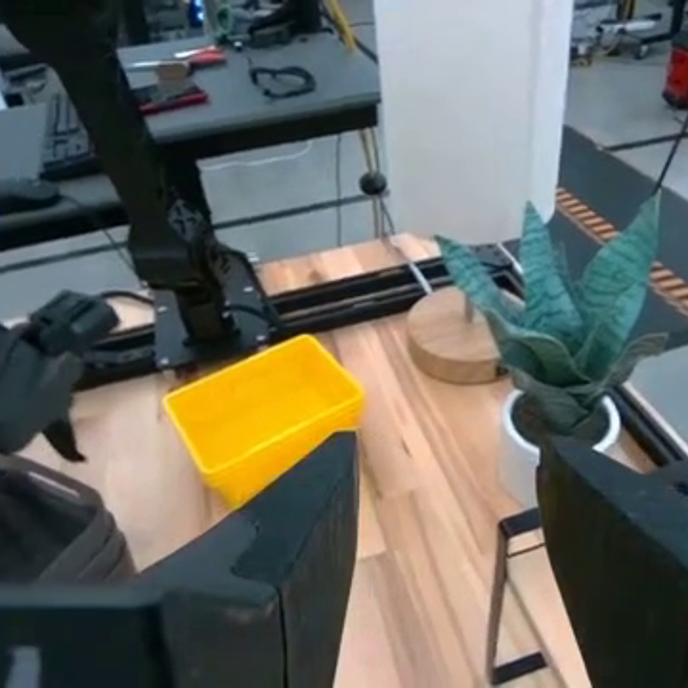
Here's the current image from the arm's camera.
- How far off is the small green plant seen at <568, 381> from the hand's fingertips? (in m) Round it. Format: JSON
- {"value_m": 0.36}
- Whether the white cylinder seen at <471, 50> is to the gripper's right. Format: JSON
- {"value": true}
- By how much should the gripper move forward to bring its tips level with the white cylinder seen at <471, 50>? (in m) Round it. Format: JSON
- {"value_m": 0.40}
